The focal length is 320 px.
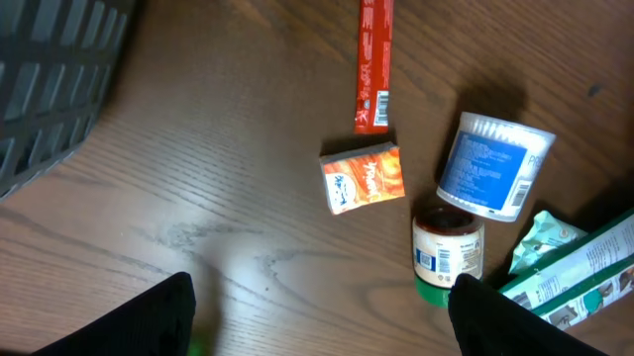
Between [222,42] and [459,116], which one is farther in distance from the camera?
[459,116]

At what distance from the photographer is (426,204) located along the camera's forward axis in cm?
35.0

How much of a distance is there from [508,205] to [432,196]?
0.083 meters

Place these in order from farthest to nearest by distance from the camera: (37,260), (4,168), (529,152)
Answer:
(37,260)
(529,152)
(4,168)

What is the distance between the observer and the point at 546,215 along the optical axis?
0.361 metres

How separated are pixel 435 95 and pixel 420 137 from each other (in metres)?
0.044

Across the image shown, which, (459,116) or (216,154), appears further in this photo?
(459,116)

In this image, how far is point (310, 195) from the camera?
32.5cm

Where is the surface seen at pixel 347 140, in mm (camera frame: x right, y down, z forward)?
(27, -36, 315)

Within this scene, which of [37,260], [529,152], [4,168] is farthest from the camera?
[37,260]

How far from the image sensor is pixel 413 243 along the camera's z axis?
32.9 cm

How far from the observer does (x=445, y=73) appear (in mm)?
313

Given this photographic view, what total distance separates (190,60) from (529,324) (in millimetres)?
289

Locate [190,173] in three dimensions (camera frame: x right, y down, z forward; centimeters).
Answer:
(-12.0, -0.4, 29.9)

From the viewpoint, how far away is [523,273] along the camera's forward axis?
0.370m

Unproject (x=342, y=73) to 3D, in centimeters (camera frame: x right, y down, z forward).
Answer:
(2.1, -9.6, 29.7)

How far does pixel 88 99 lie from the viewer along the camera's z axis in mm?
217

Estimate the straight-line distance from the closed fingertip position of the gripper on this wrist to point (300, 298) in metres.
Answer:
0.280

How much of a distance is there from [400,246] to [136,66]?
0.312 m

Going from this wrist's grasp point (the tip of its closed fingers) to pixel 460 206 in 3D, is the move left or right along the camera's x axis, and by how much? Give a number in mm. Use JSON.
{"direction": "right", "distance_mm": 128}

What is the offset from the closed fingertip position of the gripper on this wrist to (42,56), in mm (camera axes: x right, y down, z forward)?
(-123, -88, 47)

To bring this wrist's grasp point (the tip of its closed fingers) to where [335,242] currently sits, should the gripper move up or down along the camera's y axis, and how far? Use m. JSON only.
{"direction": "down", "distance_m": 0.036}

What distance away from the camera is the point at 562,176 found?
14.55 inches

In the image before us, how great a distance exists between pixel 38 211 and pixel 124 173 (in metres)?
0.083

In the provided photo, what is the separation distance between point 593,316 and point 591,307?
69 mm

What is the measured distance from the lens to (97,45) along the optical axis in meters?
0.199

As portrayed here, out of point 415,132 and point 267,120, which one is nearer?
point 267,120
